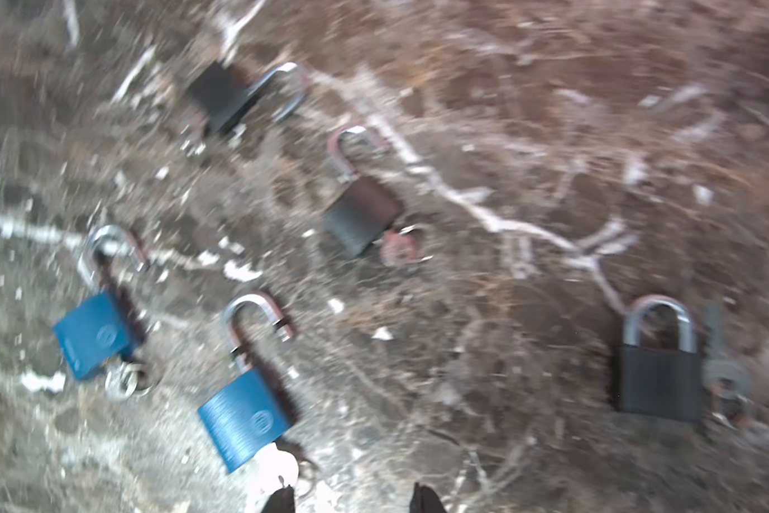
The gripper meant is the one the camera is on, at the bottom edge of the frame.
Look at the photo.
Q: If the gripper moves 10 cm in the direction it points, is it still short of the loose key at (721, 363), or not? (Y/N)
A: N
